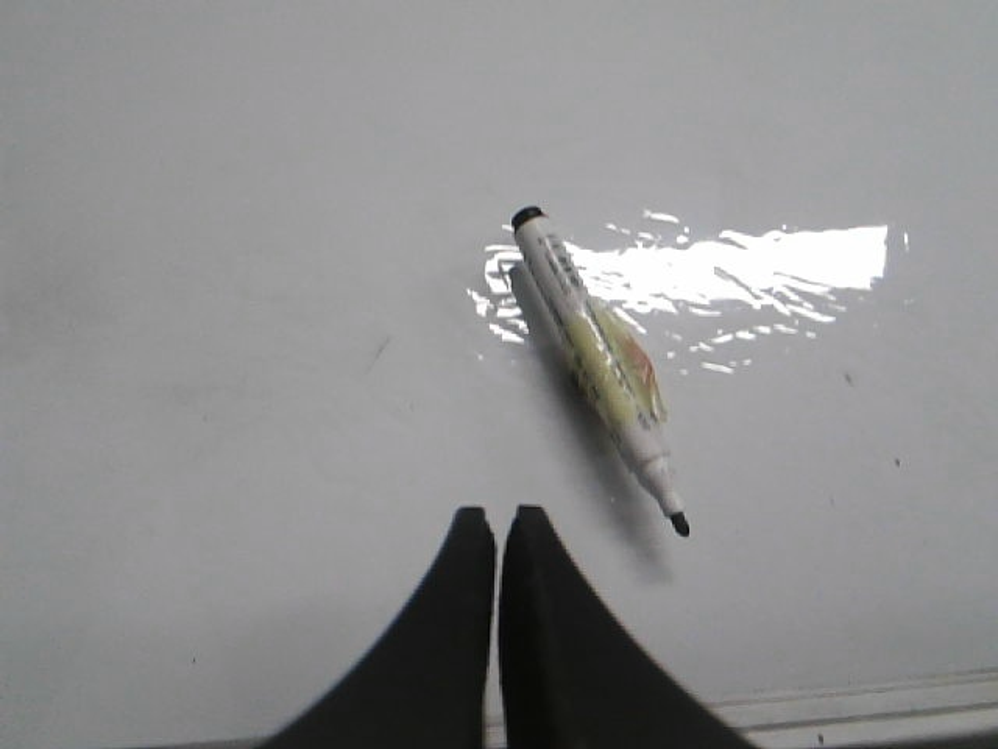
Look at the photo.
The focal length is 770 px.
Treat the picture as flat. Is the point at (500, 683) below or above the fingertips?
The point at (500, 683) appears below the fingertips in the picture.
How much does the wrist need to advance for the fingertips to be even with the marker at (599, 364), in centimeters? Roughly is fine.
It's 15 centimeters.
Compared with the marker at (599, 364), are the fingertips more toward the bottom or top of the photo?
The fingertips are nearer the bottom of the photo than the marker at (599, 364).
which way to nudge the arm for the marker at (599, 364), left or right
Right for the marker at (599, 364).
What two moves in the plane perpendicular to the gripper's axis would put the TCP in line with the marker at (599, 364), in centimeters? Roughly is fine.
Move 4 centimeters to the right and 3 centimeters down.
